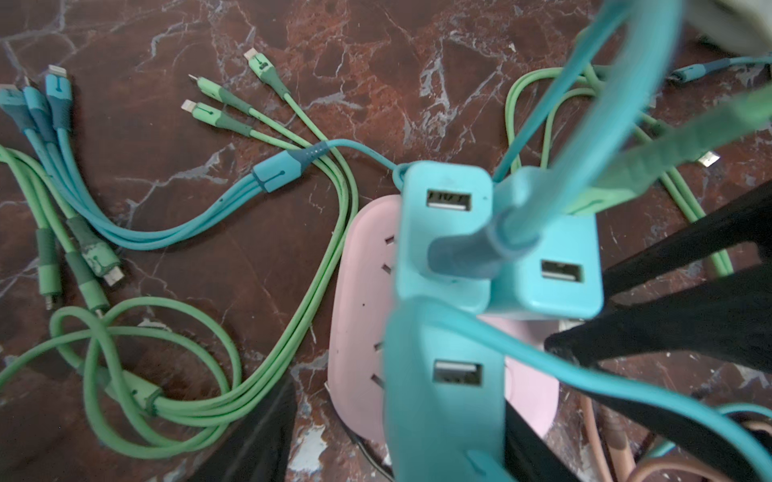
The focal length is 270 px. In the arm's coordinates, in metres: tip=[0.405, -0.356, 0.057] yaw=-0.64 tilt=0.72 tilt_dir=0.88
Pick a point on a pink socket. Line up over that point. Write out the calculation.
Pink socket: at (367, 312)
Spot straight below the gripper: (380, 389)
Offset right in the image ≈ -0.006 m
Offset up in the image ≈ 0.026 m
Image right, in the arm's axes = (cos(yaw), sin(yaw)) = (cos(-0.64), sin(-0.64)) = (0.802, -0.597)
Image up, in the arm's axes = (-sin(yaw), cos(yaw)) = (0.597, 0.802)
Move = offset right × image right + offset up × image up = -0.006 × (0.802, -0.597) + 0.026 × (0.597, 0.802) = (0.011, 0.024) m
New position = tip + move = (0.405, -0.356) + (0.011, 0.024) = (0.416, -0.332) m
Distance to move = √(0.011² + 0.024²) = 0.026 m
Already lined up (within 0.02 m)? 0.026 ≥ 0.02, so no
